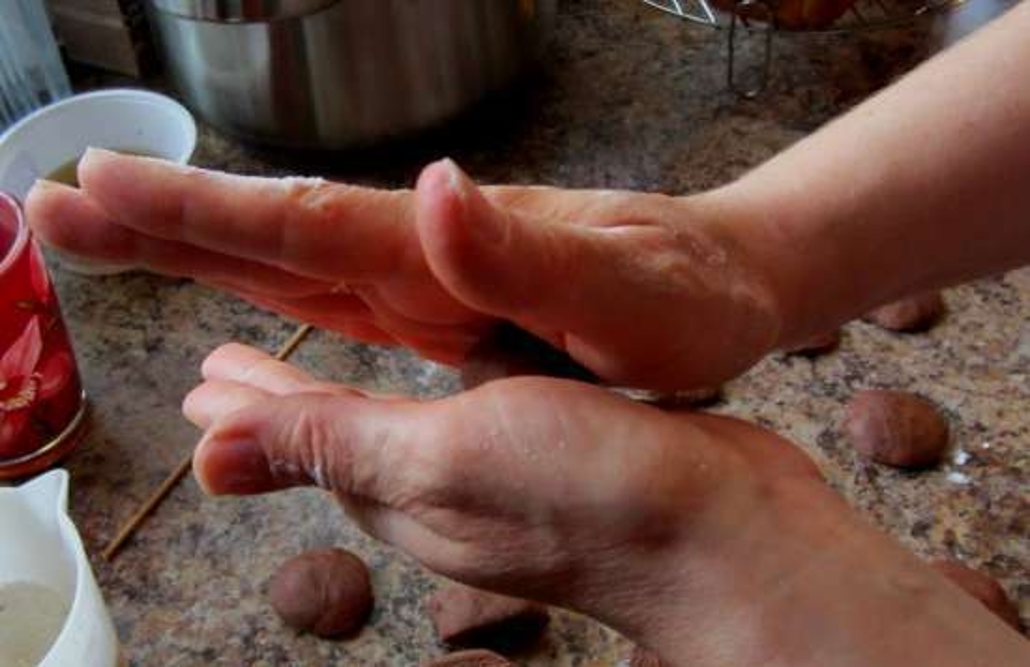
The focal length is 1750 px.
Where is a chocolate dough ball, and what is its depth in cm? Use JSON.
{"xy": [323, 592], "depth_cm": 49.7}
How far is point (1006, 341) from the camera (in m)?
0.569
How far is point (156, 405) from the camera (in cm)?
57.7
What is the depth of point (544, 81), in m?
0.712
